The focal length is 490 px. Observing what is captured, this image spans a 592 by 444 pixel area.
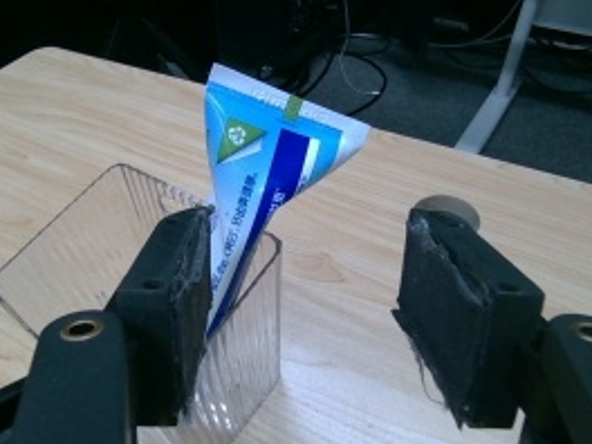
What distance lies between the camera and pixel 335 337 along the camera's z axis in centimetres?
30.8

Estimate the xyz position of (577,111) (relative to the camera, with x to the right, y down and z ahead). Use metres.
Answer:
(0.858, -0.339, 1.540)

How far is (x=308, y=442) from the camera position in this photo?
263 mm

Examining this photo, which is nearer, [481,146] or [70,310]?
[70,310]

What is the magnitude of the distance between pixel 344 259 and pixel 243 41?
1.28m

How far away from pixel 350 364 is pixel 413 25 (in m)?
1.40

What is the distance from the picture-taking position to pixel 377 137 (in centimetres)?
45.0

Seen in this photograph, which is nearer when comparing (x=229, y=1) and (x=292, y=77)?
(x=229, y=1)

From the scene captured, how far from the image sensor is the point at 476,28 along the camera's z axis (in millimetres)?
1846

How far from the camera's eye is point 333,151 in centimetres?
17.1

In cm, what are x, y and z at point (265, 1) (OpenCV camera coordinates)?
(-8.8, -62.8, 139.1)

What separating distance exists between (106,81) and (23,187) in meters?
0.18

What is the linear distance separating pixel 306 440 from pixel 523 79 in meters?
1.71

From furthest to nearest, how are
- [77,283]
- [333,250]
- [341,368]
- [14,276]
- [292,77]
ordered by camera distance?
[292,77] > [333,250] > [341,368] > [77,283] > [14,276]

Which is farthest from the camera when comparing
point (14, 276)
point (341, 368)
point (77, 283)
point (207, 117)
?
point (341, 368)

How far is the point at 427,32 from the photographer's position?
145.7cm

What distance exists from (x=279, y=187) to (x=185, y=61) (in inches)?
58.21

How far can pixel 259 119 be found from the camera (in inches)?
6.42

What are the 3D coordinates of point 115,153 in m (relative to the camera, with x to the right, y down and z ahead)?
(-0.171, -0.064, 0.452)

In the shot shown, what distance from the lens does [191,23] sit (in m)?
1.56

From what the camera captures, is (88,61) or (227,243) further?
(88,61)

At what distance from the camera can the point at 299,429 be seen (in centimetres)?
26.9

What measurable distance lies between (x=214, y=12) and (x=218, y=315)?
1.46m
